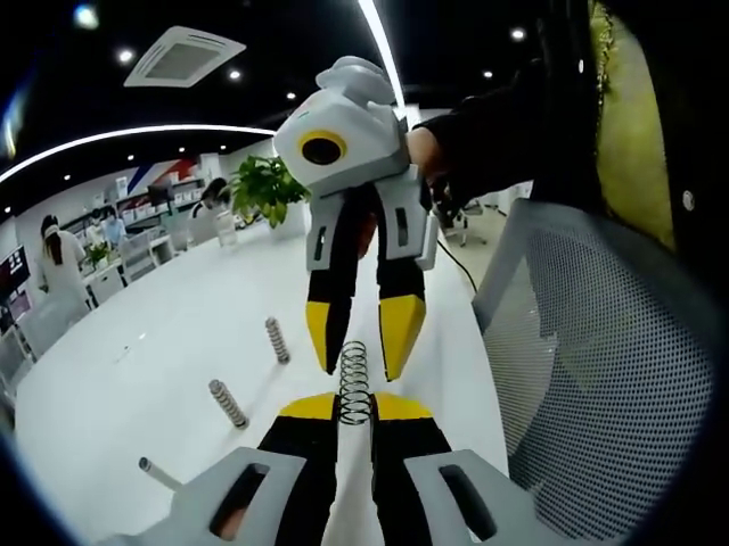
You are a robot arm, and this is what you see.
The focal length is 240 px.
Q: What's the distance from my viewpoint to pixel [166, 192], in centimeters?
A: 284.3 cm
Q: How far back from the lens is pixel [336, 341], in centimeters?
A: 15.8 cm
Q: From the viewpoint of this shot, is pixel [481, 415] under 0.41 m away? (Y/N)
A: Y
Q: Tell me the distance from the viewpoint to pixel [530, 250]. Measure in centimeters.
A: 24.1 cm
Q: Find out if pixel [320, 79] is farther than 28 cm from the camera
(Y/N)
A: N
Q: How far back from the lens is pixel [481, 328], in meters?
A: 0.315 m
